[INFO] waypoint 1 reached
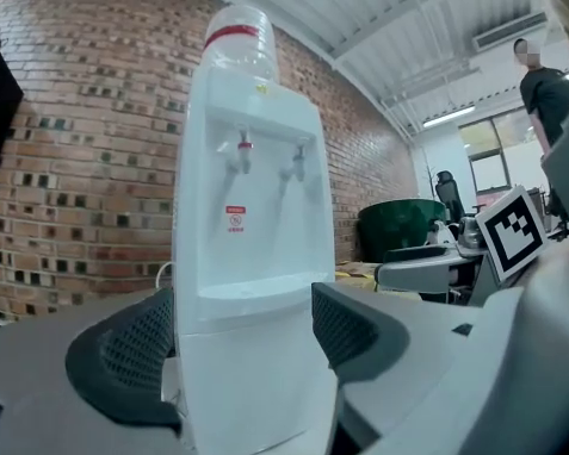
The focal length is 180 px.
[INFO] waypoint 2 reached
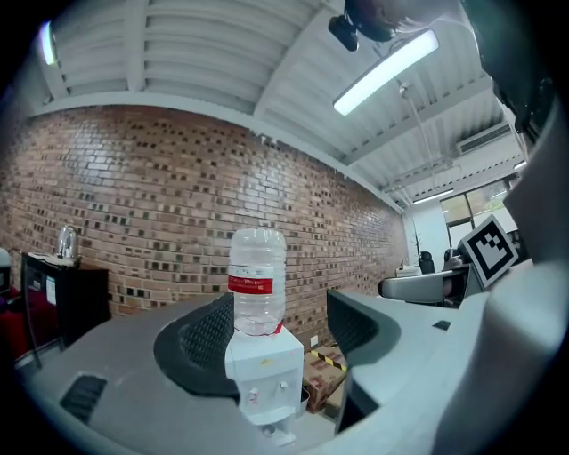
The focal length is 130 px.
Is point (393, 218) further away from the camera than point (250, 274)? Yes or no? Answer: Yes
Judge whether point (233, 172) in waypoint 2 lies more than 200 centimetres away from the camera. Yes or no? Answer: No
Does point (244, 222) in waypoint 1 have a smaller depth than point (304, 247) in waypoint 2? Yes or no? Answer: Yes
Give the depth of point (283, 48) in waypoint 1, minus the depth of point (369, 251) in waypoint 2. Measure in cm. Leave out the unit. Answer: -77.8
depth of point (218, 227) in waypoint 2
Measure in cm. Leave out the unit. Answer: 86.7
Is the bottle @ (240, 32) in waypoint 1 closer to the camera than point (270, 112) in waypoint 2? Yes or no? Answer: Yes
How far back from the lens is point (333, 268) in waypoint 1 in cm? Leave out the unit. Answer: 37.6
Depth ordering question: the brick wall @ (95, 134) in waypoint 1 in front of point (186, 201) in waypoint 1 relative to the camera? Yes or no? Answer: No
